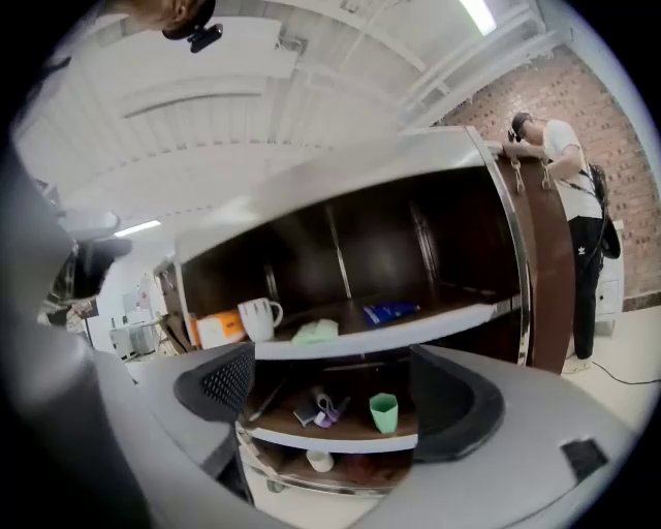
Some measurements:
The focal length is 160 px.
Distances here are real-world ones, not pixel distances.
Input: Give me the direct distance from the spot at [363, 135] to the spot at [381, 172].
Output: 108.5 inches
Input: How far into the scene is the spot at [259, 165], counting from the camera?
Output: 88.0 inches
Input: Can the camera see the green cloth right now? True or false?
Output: True
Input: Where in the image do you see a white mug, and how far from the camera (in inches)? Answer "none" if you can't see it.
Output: [257, 316], 12.9 inches
